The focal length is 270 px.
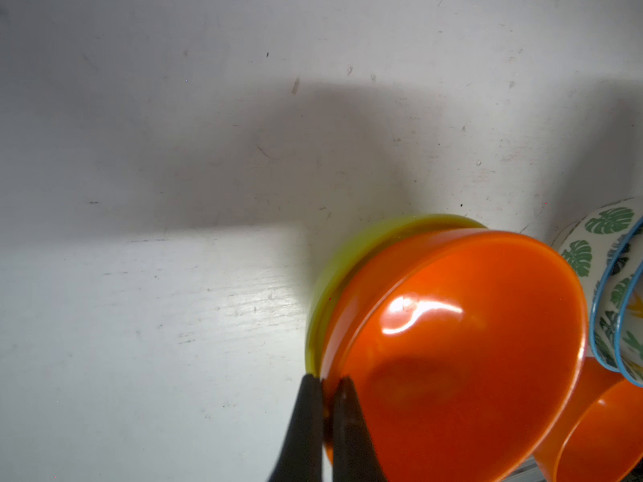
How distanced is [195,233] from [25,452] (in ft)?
0.49

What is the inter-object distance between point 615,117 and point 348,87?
0.20 m

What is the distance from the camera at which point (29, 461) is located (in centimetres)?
15.8

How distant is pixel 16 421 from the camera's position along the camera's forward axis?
0.15 metres

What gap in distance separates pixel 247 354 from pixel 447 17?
0.22 metres

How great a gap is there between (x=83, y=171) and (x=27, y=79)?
37mm

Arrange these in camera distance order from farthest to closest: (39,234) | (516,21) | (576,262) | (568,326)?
(576,262)
(516,21)
(39,234)
(568,326)

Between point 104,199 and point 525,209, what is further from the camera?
point 525,209

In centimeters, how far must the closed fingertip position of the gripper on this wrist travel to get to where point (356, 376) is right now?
4.5

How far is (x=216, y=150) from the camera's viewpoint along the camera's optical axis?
0.447 feet

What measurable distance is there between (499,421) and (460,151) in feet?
0.45

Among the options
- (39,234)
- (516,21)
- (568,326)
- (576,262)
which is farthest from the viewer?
(576,262)

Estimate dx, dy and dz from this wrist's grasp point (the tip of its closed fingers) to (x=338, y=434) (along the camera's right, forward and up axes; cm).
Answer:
(0.1, -2.6, 0.2)

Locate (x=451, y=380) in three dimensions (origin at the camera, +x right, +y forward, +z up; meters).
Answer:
(0.067, 0.137, -0.067)

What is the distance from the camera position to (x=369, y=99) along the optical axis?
0.15 metres

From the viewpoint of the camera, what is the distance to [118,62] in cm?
11.9

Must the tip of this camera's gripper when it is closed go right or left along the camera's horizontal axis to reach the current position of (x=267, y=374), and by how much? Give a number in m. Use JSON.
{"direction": "left", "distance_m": 0.038}

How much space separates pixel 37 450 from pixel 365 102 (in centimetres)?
25.6

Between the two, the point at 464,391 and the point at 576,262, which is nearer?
the point at 464,391

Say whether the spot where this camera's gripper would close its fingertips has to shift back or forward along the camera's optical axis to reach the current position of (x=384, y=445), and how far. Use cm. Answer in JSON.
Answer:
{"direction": "forward", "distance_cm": 2.9}

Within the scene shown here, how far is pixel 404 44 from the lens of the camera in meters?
0.14

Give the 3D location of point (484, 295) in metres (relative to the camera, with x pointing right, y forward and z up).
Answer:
(0.077, 0.126, -0.024)

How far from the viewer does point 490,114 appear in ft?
0.54

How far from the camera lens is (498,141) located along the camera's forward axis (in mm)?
170

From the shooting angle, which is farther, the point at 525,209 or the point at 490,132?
the point at 525,209

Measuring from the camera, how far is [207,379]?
0.17m

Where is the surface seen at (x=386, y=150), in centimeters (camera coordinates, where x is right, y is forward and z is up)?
(3.8, 15.5, 4.9)
